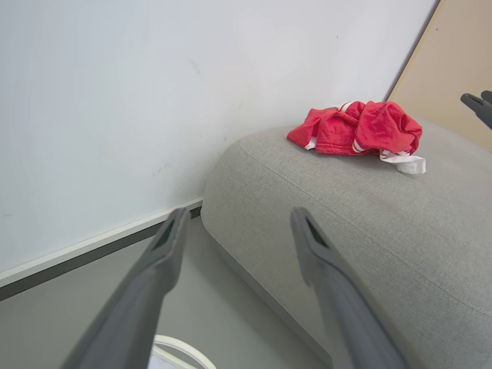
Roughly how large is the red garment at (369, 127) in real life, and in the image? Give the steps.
Real size ≈ 22.6 cm
Endpoints: (294, 129), (420, 127)
Size in pixels = √((420 - 294)² + (129 - 127)²) = 126 px
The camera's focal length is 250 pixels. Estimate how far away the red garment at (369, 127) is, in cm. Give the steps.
Depth = focal length · real size / size in pixels = 250 · 22.6 / 126 = 44.8 cm
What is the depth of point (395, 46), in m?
1.145
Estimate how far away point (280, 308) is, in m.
0.511
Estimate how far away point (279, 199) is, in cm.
44.2
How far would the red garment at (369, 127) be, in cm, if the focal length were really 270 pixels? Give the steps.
Depth = focal length · real size / size in pixels = 270 · 22.6 / 126 = 48.4 cm
